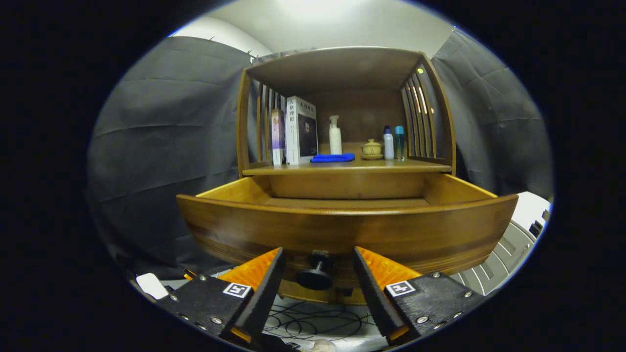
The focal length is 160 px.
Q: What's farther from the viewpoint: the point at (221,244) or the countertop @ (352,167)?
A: countertop @ (352,167)
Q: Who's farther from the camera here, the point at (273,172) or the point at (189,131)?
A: point at (189,131)
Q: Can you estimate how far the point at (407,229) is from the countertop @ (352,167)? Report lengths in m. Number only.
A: 0.228
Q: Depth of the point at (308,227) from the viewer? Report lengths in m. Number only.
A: 0.151
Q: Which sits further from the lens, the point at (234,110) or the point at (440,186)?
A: point at (234,110)
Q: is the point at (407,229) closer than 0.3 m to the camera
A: Yes
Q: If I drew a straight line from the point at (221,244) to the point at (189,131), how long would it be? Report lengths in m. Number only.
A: 0.912
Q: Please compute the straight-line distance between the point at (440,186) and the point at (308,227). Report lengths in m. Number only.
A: 0.343
